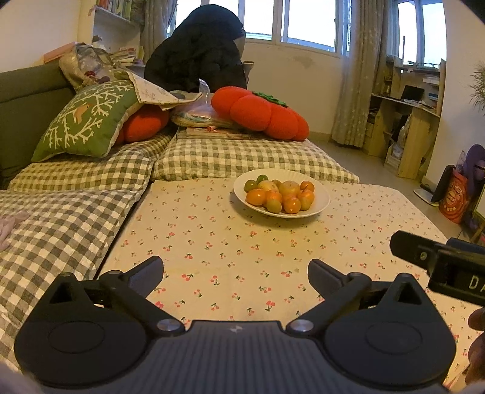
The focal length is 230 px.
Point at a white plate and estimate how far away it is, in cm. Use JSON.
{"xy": [322, 197], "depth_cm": 46.7}
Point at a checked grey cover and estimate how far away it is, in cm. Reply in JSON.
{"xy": [187, 158], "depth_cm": 57.1}
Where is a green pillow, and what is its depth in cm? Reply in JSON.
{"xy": [88, 126], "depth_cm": 48.0}
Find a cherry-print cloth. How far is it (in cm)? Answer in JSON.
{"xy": [235, 262], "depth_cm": 35.3}
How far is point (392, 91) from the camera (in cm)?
191.5
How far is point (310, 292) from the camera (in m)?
0.302
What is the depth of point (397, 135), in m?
1.637
